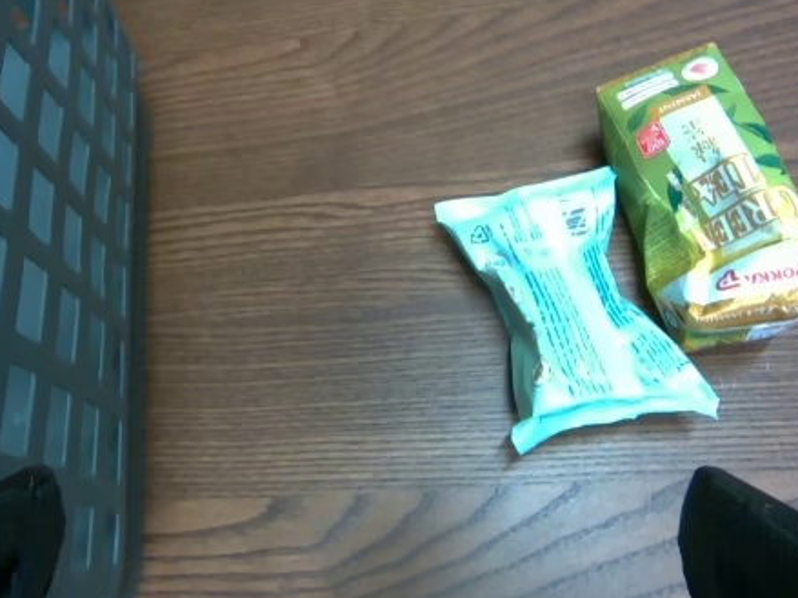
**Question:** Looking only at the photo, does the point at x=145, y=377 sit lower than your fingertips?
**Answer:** No.

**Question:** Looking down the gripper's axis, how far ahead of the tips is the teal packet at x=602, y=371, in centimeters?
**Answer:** Around 12.8 centimeters.

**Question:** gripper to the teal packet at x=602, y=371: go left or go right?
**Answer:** Right.

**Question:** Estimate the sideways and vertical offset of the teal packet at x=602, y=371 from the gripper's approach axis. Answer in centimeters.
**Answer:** 9.8 centimeters right, 6.2 centimeters down.

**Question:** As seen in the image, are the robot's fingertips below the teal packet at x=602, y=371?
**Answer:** Yes.

